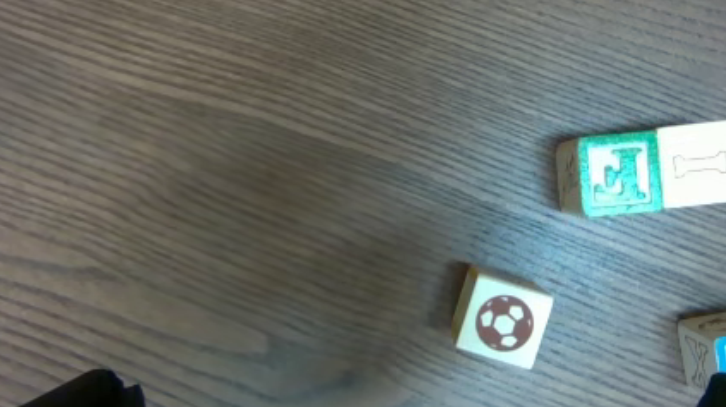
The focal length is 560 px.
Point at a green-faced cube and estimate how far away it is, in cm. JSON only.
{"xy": [608, 164], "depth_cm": 20.8}
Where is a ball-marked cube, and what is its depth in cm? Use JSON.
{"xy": [505, 306], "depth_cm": 21.0}
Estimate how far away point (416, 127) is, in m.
0.241
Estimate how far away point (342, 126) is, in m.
0.242
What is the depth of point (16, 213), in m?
0.245
